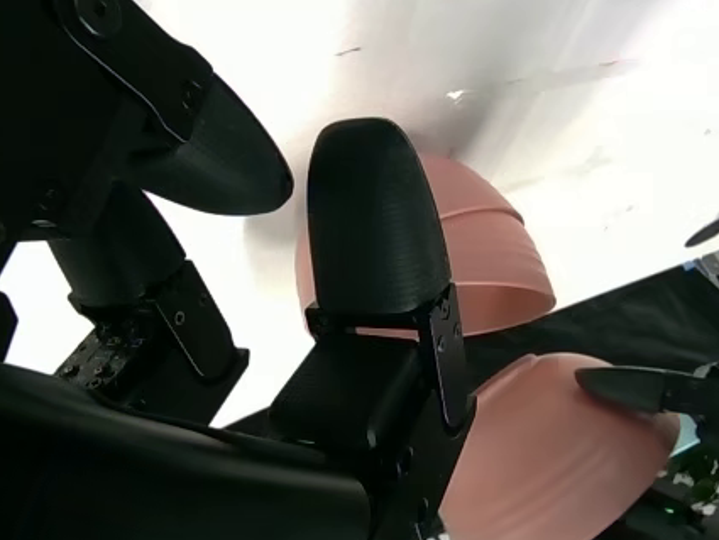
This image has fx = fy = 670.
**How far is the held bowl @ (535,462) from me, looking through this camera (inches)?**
11.2

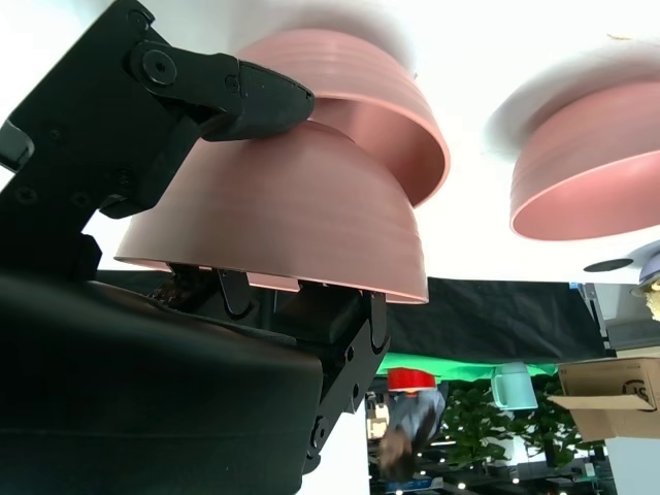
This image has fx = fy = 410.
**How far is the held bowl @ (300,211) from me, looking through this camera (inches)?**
4.3

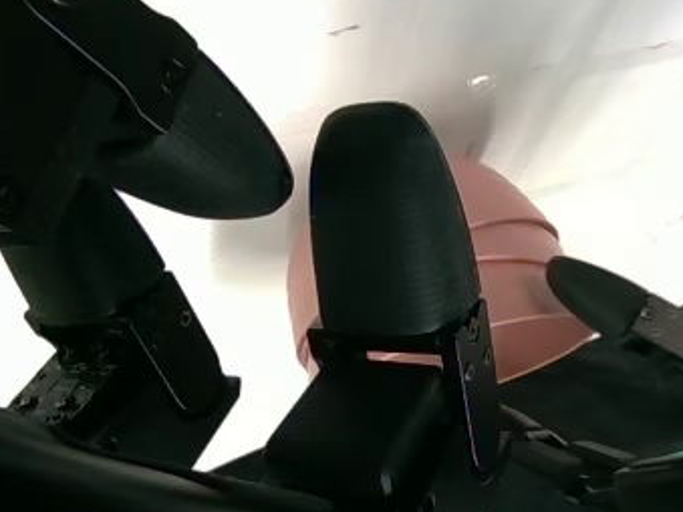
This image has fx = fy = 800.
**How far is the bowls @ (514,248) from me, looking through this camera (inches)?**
12.3

